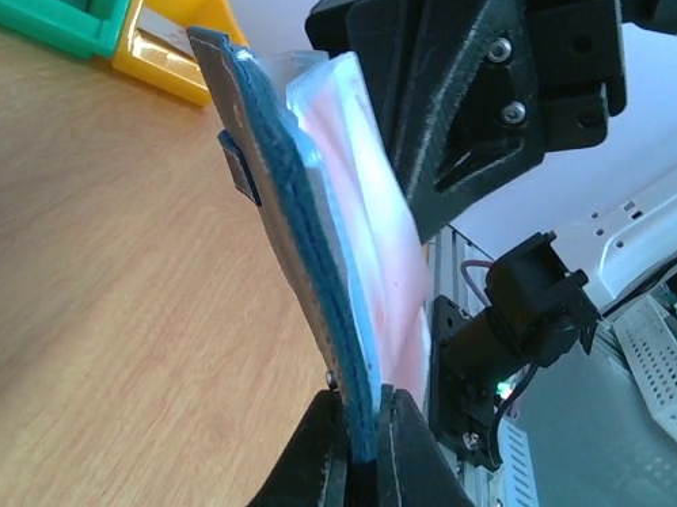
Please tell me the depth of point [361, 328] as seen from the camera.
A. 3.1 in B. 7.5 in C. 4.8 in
A. 3.1 in
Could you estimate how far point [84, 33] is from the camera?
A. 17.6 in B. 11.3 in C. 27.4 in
A. 17.6 in
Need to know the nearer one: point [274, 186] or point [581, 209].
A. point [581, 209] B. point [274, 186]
B. point [274, 186]
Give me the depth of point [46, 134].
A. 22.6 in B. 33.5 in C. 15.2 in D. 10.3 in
C. 15.2 in
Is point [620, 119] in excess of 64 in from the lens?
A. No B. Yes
A. No
